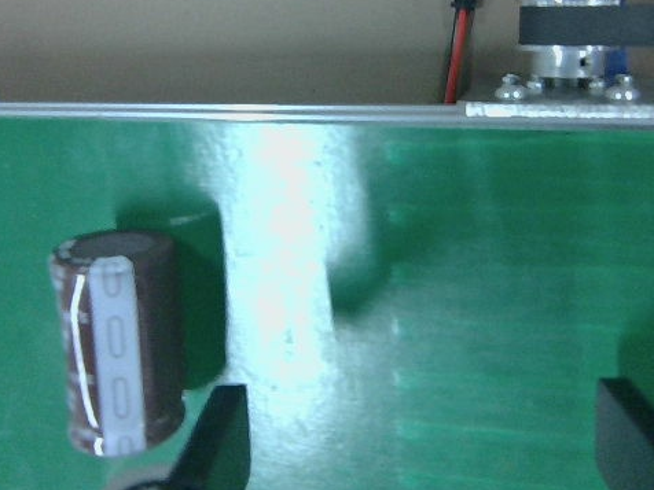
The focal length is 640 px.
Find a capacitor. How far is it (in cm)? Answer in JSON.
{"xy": [116, 282], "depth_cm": 15.6}
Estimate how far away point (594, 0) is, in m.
0.157
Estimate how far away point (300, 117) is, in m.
0.156
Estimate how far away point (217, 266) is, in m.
0.171
